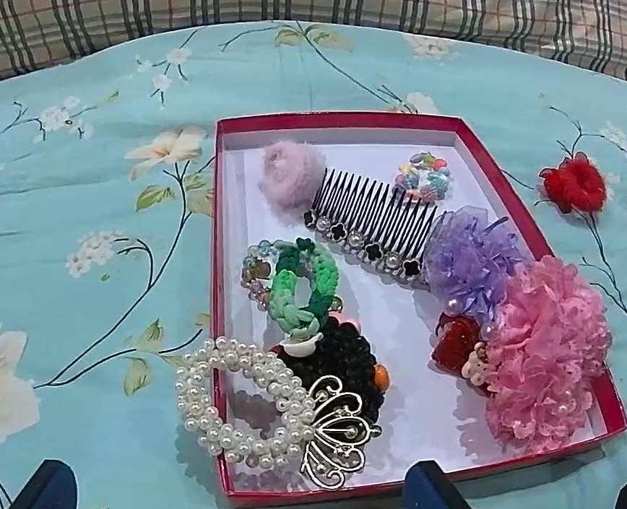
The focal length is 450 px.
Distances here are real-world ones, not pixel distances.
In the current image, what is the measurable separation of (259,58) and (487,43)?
0.30 metres

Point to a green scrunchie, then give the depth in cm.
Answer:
(300, 293), 22.8 cm

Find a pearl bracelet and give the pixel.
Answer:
[239,405]

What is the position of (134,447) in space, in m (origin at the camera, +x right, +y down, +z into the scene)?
(-0.085, 0.092, 0.187)

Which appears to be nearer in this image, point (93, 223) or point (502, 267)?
point (502, 267)

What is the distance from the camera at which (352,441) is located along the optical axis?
0.583 feet

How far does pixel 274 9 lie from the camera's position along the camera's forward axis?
456 mm

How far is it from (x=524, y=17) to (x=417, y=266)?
44.9 cm

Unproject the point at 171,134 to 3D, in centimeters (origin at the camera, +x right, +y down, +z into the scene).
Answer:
(-11.9, -10.8, 36.7)

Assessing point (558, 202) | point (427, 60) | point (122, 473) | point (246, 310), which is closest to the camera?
point (122, 473)

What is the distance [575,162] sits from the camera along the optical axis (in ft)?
1.09

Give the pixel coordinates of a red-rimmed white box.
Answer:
(542, 251)

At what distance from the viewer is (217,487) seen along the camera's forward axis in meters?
0.18

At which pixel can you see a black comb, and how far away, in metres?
[380,224], 0.275 metres

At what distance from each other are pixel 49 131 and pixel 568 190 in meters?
0.46

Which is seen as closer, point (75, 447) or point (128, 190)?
point (75, 447)

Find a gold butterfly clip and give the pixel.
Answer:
(336, 437)

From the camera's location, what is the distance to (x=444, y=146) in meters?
0.38

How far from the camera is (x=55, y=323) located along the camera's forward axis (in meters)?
0.24

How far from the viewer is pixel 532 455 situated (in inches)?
6.71

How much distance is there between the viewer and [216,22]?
45.8cm

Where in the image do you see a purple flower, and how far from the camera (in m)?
(474,260), 0.227 m

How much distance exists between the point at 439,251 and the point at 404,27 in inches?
14.33
